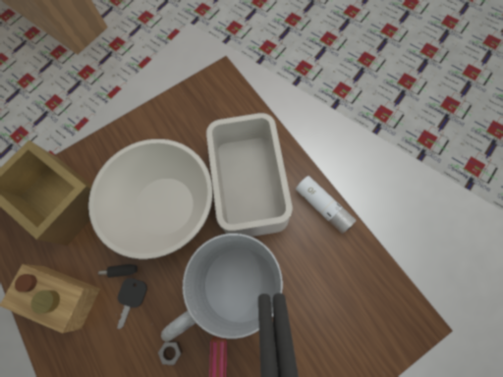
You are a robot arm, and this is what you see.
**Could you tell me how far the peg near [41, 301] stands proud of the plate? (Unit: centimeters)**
~1.0 cm

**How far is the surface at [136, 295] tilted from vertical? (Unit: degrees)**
~90°

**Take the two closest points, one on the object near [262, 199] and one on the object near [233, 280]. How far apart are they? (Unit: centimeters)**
~0.9 cm

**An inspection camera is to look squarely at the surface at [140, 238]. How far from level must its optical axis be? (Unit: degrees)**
~37°

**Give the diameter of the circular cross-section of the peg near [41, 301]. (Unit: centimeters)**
~2.1 cm

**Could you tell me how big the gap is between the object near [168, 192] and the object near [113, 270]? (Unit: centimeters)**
~2.2 cm

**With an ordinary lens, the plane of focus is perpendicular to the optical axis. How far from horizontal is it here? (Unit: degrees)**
~18°

